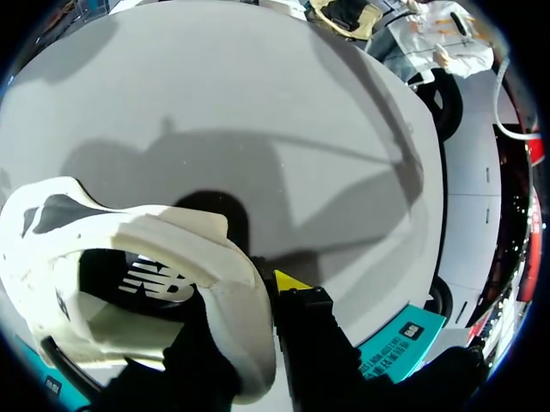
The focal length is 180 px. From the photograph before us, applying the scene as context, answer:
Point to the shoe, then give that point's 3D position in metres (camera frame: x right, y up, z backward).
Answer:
(129, 249), at (-0.060, -0.019, -0.060)

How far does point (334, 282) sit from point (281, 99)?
0.752 ft

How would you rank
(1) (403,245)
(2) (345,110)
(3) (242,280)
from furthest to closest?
(1) (403,245) > (2) (345,110) > (3) (242,280)

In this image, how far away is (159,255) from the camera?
0.06 meters

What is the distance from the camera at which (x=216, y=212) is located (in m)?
0.15

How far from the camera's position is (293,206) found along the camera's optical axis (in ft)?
0.59

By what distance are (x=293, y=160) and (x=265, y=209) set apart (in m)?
0.06

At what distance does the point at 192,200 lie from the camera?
14.4 centimetres

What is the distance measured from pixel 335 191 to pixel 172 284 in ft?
0.61

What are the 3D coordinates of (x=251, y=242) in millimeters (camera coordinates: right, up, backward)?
(-16, -34, -165)

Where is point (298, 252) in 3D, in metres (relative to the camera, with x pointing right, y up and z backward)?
(0.031, -0.050, -0.185)

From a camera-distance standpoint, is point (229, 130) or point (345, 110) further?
point (345, 110)

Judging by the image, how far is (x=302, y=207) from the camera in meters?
0.18

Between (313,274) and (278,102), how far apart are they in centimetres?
19.4

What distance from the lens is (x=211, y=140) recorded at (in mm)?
148

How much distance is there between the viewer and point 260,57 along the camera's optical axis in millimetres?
161

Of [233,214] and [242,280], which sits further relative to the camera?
[233,214]

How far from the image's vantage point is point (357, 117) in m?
0.22
